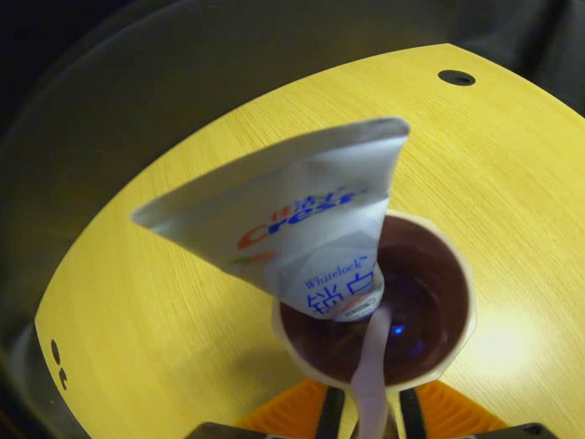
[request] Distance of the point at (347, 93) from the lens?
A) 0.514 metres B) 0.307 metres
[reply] B
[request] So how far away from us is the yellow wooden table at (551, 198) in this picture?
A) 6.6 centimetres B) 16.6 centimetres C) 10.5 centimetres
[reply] B
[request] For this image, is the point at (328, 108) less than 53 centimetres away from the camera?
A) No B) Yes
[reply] B
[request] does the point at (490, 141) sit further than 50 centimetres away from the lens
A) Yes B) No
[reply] B
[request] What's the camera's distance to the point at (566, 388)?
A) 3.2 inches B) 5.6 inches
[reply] A
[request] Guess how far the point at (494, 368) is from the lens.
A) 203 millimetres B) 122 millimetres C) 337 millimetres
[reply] B
